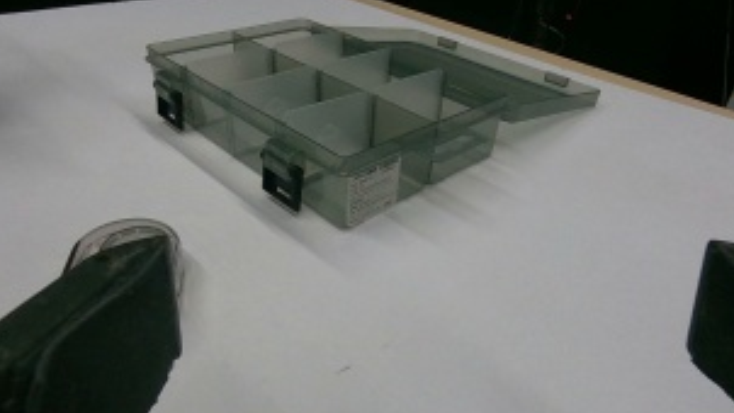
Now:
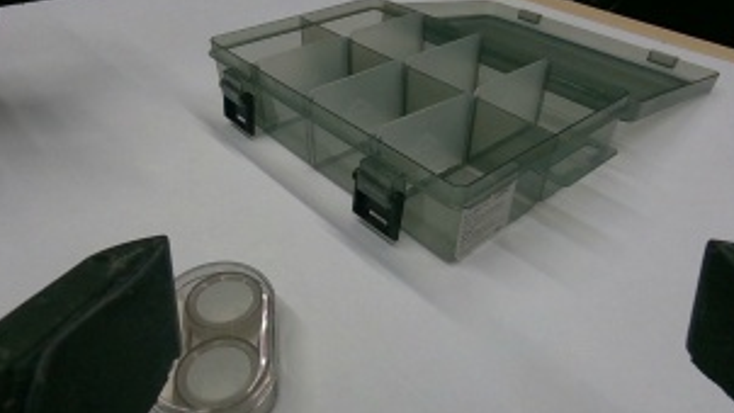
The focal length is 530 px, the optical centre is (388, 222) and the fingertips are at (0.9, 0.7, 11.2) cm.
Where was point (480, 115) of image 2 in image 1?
[379, 111]
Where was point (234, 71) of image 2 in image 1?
[166, 73]
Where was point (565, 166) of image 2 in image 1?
[444, 150]
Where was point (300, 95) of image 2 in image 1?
[220, 90]
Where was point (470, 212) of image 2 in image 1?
[356, 181]
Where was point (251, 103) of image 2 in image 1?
[180, 100]
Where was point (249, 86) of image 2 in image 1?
[178, 85]
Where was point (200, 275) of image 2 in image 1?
[116, 229]
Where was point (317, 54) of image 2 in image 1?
[244, 63]
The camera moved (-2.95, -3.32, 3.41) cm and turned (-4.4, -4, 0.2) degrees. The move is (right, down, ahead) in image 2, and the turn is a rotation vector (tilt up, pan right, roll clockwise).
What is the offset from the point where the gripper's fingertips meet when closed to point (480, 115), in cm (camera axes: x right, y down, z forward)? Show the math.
Same point in image 1: (379, 111)
Lens distortion: small
Corrected for the turn = (379, 111) rotated by (4.4, 4, -0.2) degrees = (416, 68)
Disparity in x = 416 - 480 = -64 px
Pixels from centre = 416 - 388 = 28 px
Depth = (focal length * move right - pixels from centre * move ahead) / disparity = (530 * (-2.95) - 28 * 3.41) / (-64) = (-1563.5 - 95.48) / (-64) = -1658.98 / (-64) = 25.9 cm
Right of the camera = (x - centre x) * depth / focal length = (480 - 388) * 25.9 / 530 = 4.5 cm
Down from the camera = (y - centre y) * depth / focal length = (115 - 222) * 25.9 / 530 = -5.2 cm
Offset = (right, down, depth) - fingertips = (4.5, -5.2, 25.9) - (0.9, 0.7, 11.2) = (3.6, -5.9, 14.7) cm
Would the fingertips close on that exact spot? no
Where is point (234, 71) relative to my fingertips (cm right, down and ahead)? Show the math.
Same point in image 1: (166, 73)
Lens distortion: small
Corrected for the turn = (166, 73) rotated by (4.4, 4, -0.2) degrees = (203, 33)
Disparity in y = 33 - 71 = -38 px
Pixels from centre = 33 - 222 = -189 px
Depth = (focal length * move down - pixels from centre * move ahead) / disparity = (530 * (-3.32) - (-189) * 3.41) / (-38) = (-1759.6 - (-644.49)) / (-38) = -1115.11 / (-38) = 29.3 cm
Right of the camera = (x - centre x) * depth / focal length = (234 - 388) * 29.3 / 530 = -8.5 cm
Down from the camera = (y - centre y) * depth / focal length = (71 - 222) * 29.3 / 530 = -8.3 cm
Offset = (right, down, depth) - fingertips = (-8.5, -8.3, 29.3) - (0.9, 0.7, 11.2) = (-9.4, -9.0, 18.1) cm
Would the fingertips close on that exact spot? no
